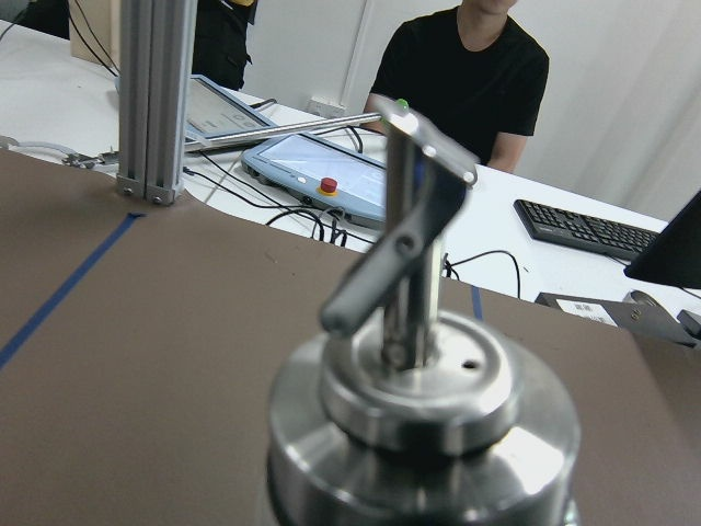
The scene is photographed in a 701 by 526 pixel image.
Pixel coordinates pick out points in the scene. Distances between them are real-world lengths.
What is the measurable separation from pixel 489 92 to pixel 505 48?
12.0 centimetres

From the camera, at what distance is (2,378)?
0.364 meters

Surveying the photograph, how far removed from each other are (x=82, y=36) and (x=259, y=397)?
104.5cm

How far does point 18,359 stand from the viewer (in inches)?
14.91

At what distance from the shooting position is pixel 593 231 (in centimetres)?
106.8

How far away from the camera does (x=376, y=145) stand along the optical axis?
1154 mm

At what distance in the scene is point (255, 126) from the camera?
1.008m

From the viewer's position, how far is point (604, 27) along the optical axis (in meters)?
2.159

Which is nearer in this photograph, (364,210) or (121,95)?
(121,95)

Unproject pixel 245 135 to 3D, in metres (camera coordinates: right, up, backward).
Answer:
(-0.191, 0.227, -0.914)

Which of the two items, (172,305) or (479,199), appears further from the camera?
(479,199)

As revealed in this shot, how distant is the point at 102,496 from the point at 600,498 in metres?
0.382

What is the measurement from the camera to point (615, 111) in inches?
91.90

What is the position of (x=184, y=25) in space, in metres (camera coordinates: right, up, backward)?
(-0.155, 0.218, -0.467)

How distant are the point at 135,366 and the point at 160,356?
21mm

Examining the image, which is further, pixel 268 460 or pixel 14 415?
pixel 14 415

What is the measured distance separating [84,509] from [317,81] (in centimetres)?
230.3

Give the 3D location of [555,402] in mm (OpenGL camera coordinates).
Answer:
(60, -42, -149)

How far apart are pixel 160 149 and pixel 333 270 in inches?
8.89

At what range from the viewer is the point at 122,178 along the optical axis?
560 millimetres

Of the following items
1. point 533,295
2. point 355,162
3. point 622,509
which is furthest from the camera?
point 355,162

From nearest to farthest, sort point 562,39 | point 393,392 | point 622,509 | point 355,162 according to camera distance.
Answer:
point 393,392 < point 622,509 < point 355,162 < point 562,39

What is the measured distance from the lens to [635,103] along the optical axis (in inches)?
89.73
